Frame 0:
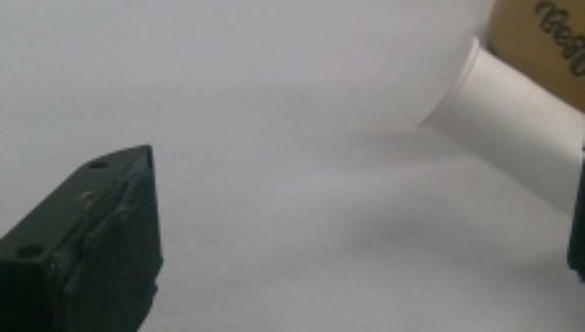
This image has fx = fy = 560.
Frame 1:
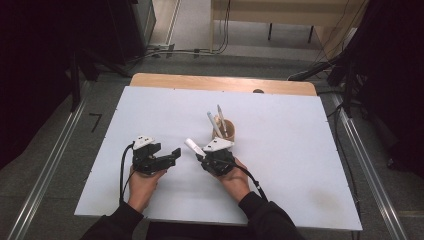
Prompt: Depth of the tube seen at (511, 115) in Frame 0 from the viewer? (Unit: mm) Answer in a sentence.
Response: Relative to the camera, the tube seen at (511, 115) in Frame 0 sits at a depth of 128 mm.

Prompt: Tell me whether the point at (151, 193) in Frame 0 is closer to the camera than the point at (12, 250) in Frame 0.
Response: Nope

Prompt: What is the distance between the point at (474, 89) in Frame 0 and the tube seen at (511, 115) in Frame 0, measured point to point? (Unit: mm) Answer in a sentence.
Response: The real-world distance between the point at (474, 89) in Frame 0 and the tube seen at (511, 115) in Frame 0 is approximately 10 mm.

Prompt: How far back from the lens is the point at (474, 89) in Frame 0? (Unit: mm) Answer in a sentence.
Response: The camera depth at the point at (474, 89) in Frame 0 is 128 mm.

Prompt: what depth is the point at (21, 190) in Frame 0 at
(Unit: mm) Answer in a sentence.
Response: Along the camera's viewing axis, the point at (21, 190) in Frame 0 is 149 mm out.

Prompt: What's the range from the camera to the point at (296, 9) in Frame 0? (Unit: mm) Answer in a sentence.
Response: The point at (296, 9) in Frame 0 has a depth from the camera of 223 mm.

